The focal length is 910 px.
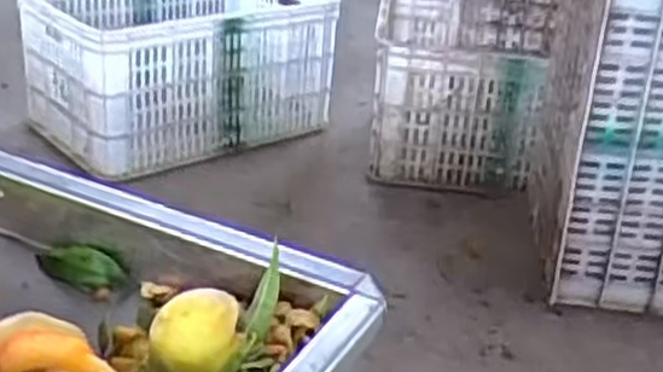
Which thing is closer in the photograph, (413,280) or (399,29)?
(413,280)

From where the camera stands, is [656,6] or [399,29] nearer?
[656,6]

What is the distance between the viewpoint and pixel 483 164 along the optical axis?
5.357 ft

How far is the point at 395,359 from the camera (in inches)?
47.30

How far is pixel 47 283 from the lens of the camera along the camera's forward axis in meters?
0.629

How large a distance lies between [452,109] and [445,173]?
131mm

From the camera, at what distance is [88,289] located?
625mm

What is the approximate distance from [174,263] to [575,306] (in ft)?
2.823

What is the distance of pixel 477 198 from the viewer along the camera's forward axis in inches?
63.80

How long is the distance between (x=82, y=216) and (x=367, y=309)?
0.742ft

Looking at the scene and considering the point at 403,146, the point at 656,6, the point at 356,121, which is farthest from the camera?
the point at 356,121

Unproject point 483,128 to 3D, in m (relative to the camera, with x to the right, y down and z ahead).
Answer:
(0.266, -0.100, 1.568)

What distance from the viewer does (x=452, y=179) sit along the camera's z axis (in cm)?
164.1

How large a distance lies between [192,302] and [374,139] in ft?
3.633

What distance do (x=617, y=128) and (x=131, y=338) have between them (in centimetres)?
83.4

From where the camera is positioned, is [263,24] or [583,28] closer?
[583,28]

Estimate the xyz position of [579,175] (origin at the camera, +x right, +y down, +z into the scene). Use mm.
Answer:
(344, -14, 1239)

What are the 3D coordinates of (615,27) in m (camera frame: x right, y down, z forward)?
(0.359, -0.201, 1.119)

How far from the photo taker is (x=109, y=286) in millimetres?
616

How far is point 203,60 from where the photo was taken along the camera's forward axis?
1550mm

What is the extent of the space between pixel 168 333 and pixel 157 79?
106.6 cm

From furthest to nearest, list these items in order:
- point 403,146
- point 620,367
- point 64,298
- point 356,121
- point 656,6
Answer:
point 356,121
point 403,146
point 620,367
point 656,6
point 64,298

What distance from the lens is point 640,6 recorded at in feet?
3.638
